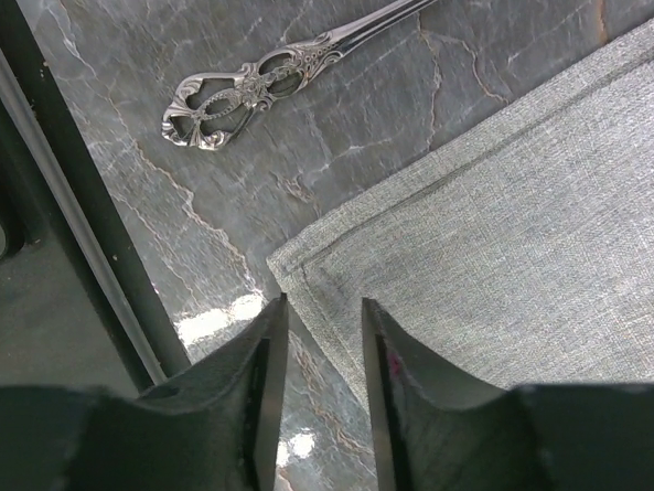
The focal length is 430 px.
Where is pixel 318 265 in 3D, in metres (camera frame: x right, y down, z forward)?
(-0.003, 0.007, 0.162)

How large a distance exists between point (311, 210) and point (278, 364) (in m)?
0.062

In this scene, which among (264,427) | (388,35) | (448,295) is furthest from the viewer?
(448,295)

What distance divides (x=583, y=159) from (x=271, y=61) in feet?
0.380

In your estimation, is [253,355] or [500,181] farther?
[500,181]

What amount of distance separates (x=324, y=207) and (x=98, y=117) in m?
0.085

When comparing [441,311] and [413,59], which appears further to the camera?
[441,311]

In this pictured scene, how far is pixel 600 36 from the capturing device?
144 millimetres

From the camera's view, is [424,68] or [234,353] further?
[424,68]

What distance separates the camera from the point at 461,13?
5.61 inches

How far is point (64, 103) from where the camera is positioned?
0.507 ft

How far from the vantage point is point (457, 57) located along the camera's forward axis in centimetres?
14.6

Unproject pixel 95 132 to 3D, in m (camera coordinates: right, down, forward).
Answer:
(-0.082, -0.040, 0.152)

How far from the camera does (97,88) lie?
5.85 inches

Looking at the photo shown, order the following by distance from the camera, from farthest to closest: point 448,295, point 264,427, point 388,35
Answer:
point 448,295
point 388,35
point 264,427

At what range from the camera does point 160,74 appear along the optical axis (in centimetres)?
14.7

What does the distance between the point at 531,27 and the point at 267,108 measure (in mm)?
93

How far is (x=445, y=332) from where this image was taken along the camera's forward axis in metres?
0.168

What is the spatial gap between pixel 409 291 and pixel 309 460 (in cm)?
8.6

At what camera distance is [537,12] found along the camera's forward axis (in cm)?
14.2

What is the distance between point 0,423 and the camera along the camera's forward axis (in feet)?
0.108

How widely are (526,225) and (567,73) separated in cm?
5.4

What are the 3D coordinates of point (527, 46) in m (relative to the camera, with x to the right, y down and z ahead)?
(0.068, -0.067, 0.145)
